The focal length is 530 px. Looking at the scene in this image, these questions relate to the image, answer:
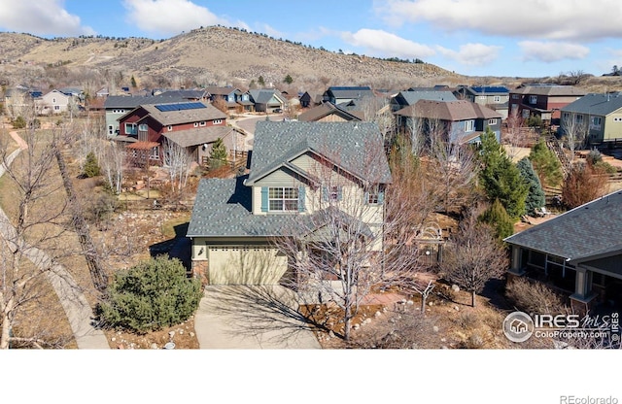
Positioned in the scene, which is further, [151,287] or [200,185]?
[200,185]

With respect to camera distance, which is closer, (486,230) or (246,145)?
(486,230)

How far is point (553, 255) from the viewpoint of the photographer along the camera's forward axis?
679 inches

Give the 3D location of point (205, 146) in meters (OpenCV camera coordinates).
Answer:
(-9.03, -4.78, 45.34)

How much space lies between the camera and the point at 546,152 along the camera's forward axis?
31.6 metres

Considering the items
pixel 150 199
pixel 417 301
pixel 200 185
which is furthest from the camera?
pixel 150 199

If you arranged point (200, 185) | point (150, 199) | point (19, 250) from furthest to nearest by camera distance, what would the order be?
point (150, 199)
point (200, 185)
point (19, 250)

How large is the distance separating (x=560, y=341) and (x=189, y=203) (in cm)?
2241

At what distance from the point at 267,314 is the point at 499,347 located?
23.5 feet

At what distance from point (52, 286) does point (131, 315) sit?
5523 mm

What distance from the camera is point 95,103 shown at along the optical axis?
7100 centimetres

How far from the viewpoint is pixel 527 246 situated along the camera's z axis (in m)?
18.0

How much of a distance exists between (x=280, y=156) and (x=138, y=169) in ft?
73.6

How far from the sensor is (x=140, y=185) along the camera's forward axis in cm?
3616

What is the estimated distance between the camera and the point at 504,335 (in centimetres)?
1576

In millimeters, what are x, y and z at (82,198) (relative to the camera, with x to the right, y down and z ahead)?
(-12675, -188, 29328)

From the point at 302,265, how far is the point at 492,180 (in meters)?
14.1

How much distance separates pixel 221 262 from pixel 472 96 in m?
59.1

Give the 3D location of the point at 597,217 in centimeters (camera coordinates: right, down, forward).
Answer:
(943, 50, 1745)

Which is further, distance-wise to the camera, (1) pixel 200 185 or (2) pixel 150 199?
(2) pixel 150 199

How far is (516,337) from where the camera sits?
15398 millimetres

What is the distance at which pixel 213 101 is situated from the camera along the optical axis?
78.9 metres

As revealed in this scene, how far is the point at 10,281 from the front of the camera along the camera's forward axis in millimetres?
14883
